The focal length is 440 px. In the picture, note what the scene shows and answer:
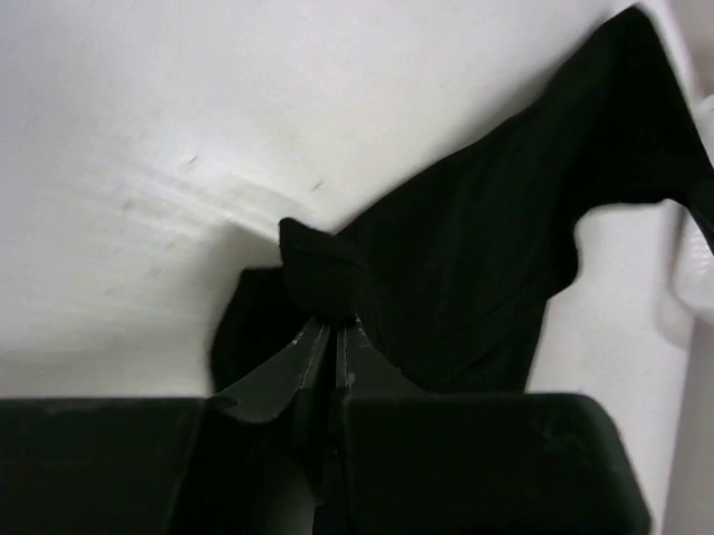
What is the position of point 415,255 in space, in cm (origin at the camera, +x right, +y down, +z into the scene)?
(3.5, -0.9, 22.6)

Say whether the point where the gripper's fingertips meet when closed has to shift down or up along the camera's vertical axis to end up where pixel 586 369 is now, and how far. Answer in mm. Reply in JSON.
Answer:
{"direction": "down", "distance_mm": 72}

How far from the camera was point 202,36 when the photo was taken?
157 millimetres

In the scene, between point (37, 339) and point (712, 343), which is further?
point (712, 343)

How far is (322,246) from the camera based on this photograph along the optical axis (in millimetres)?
179

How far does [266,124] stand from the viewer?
0.579 ft

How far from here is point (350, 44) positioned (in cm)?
20.0

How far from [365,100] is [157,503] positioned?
8.09 inches

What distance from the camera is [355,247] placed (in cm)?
20.3

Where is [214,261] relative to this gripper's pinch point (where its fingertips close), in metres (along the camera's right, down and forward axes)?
(-0.047, -0.021, 0.017)

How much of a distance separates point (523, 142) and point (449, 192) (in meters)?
0.08

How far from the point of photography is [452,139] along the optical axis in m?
0.25

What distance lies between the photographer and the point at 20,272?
0.13m

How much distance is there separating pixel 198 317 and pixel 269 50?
4.33 inches

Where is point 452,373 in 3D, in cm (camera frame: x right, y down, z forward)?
(5.8, 5.6, 24.2)

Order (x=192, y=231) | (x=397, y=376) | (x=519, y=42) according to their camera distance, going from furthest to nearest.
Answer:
1. (x=519, y=42)
2. (x=192, y=231)
3. (x=397, y=376)

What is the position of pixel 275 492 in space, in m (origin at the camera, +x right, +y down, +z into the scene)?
(-0.010, 0.028, 0.056)

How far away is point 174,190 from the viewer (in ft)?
0.51

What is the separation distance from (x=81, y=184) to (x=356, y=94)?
0.12m

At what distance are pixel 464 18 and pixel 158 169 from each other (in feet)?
0.66

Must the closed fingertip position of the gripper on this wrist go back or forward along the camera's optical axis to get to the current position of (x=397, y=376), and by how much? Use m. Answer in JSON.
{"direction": "back", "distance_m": 0.061}

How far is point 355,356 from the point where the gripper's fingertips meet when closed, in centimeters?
5.0

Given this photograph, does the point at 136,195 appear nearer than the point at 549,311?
Yes

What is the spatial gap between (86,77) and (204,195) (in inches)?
2.01

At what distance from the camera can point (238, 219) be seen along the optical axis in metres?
0.17

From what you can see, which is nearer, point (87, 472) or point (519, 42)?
point (87, 472)

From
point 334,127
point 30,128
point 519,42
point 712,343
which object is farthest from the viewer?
point 712,343
